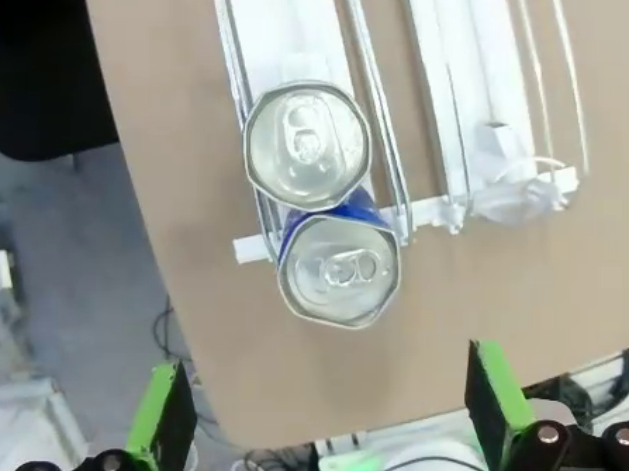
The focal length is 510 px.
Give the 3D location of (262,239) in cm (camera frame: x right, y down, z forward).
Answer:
(-3.6, 0.3, 34.8)

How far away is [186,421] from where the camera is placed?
13.1 centimetres

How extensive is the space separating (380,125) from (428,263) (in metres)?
0.103

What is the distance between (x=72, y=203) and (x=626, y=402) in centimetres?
130.8

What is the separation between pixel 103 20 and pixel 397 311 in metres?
0.296

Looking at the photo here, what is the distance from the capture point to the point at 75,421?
142.9cm

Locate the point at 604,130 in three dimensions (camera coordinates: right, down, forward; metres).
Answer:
(0.215, -0.077, 0.330)

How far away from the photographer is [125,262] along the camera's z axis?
1300 millimetres

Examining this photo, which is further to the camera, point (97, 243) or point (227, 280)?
point (97, 243)

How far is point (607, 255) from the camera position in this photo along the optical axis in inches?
13.93

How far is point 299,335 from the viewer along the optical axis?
0.368 m

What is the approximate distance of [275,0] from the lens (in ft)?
1.001

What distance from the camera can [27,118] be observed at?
2.676 ft

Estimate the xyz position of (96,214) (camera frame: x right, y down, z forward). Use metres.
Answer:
(-0.580, -0.054, 1.269)

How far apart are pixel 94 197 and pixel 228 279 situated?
3.437ft

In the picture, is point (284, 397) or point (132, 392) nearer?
point (284, 397)

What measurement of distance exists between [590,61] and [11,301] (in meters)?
1.443

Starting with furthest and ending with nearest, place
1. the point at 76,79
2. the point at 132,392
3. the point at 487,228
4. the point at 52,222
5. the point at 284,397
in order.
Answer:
the point at 132,392
the point at 52,222
the point at 76,79
the point at 284,397
the point at 487,228

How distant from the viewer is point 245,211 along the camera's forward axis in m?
0.344

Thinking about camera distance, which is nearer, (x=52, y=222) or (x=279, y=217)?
(x=279, y=217)

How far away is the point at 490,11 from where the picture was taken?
12.04 inches

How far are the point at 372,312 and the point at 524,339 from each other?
0.217 metres

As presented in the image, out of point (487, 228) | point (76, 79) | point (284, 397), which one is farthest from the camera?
point (76, 79)
